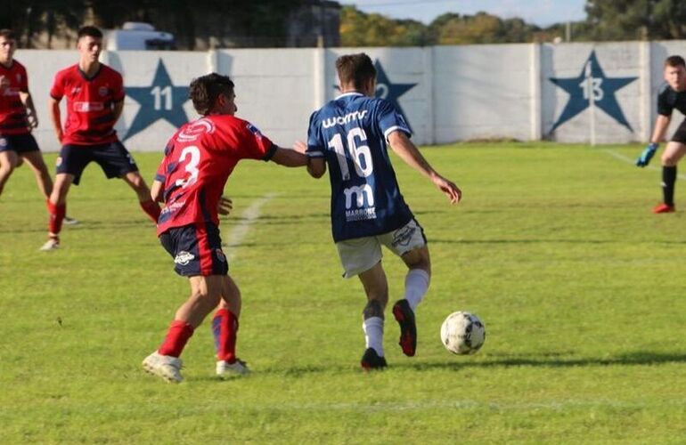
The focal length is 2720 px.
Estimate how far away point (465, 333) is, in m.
14.578
